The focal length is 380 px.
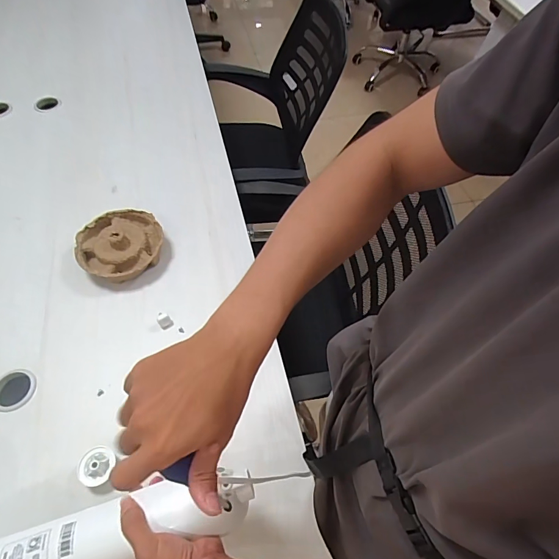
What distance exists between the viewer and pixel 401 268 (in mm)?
748

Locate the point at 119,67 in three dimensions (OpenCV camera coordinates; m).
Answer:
(-0.445, -0.592, 1.061)

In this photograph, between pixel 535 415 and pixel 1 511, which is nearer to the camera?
pixel 535 415

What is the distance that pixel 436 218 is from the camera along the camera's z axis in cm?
65.0

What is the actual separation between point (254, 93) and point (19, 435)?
1151 millimetres

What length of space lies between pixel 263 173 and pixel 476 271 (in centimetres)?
79.3

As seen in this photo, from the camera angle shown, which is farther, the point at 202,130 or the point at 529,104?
the point at 202,130

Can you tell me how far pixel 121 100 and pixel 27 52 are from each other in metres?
0.339

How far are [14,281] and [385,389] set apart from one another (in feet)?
2.280

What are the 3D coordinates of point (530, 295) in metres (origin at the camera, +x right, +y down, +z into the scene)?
(0.156, 0.010, 0.236)

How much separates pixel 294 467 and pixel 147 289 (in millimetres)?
404

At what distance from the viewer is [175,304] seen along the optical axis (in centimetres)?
70.2

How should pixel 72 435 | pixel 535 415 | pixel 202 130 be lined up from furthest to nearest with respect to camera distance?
pixel 202 130
pixel 72 435
pixel 535 415

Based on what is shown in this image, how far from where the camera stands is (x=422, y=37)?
2024mm

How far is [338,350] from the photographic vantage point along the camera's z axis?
0.520 m

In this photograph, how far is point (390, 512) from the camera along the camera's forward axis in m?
0.368

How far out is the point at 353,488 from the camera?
41.1 cm

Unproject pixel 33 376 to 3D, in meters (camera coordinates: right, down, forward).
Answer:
(-0.402, 0.159, 0.622)

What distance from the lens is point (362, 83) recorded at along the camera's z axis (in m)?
2.134

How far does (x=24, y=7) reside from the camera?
1181mm

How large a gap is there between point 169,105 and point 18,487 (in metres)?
0.905

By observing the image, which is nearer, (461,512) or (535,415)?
(535,415)

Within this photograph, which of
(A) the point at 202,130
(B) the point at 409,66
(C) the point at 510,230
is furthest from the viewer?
(B) the point at 409,66
